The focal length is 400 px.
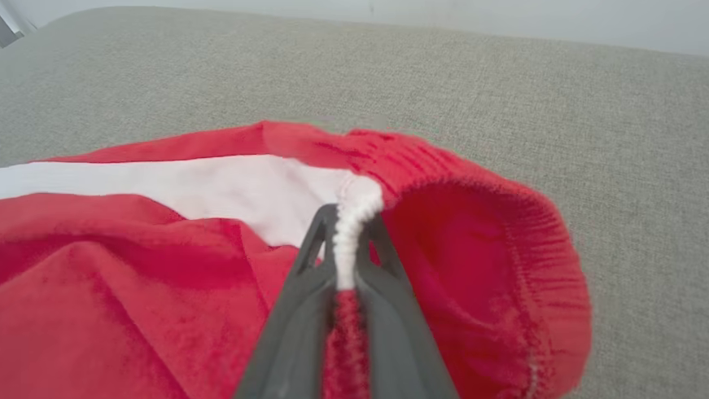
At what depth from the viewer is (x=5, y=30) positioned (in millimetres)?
853

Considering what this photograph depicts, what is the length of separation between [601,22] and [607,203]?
0.314 metres

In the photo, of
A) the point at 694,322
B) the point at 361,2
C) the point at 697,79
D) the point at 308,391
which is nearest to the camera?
the point at 308,391

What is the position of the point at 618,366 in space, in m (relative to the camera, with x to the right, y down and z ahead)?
(0.084, 0.054, 0.129)

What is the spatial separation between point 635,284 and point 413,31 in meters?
0.241

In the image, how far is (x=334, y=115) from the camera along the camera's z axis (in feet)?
0.752

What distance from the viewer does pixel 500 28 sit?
43.5 centimetres

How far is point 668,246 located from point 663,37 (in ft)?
1.092

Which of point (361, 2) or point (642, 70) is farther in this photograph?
point (361, 2)

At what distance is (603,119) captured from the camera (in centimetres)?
20.3

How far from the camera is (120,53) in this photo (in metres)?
0.335

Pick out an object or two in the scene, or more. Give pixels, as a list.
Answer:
- red garment (83, 273)
- gathered waistband (492, 238)

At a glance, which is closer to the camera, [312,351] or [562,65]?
[312,351]

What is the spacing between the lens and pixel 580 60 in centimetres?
25.2

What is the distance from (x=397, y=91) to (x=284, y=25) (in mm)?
157

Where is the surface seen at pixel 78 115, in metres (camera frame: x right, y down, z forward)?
(-0.193, -0.059, 0.274)

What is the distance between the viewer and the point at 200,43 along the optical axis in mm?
327

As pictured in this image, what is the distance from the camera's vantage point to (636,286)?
0.471 feet
